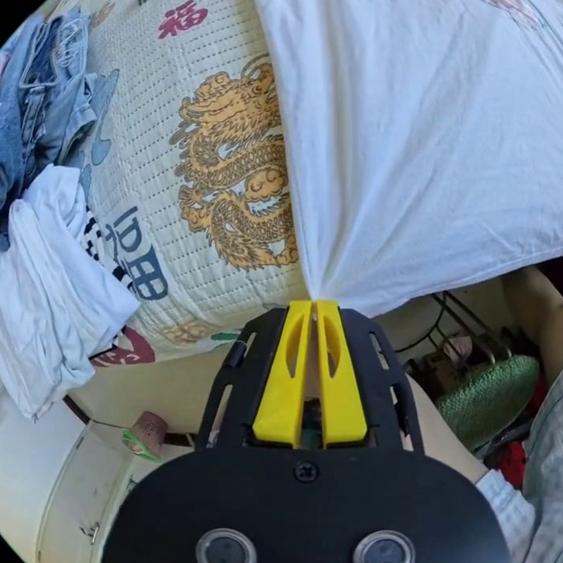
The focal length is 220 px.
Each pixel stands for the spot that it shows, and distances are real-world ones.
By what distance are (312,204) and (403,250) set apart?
0.252 feet

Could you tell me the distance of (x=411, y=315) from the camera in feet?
2.525

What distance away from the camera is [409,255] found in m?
0.153

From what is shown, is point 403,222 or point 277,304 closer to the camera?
point 403,222

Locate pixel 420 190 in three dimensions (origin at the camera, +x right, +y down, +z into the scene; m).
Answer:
(0.096, -0.067, 0.131)

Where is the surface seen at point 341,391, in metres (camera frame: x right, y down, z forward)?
(0.020, 0.037, 0.068)

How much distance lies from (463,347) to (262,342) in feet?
3.314

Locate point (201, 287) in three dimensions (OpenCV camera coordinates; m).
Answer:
(-0.066, 0.004, 0.180)

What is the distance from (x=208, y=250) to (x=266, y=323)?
0.302 feet

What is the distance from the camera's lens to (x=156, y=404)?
3.570ft

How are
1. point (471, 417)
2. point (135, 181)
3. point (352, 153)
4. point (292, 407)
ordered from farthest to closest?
point (471, 417)
point (135, 181)
point (352, 153)
point (292, 407)

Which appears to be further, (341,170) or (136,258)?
(136,258)

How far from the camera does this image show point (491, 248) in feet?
0.471

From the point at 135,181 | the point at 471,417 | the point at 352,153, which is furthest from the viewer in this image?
the point at 471,417

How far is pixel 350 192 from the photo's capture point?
0.448 feet

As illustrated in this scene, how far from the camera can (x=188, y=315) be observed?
0.200m

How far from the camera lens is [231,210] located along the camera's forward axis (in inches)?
6.18

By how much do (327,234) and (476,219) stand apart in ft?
0.420

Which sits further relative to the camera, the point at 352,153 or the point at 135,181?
the point at 135,181

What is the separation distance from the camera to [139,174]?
15.2 centimetres

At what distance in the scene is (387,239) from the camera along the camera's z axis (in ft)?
0.485

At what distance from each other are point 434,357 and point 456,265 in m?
0.880

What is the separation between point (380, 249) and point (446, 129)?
0.107 meters
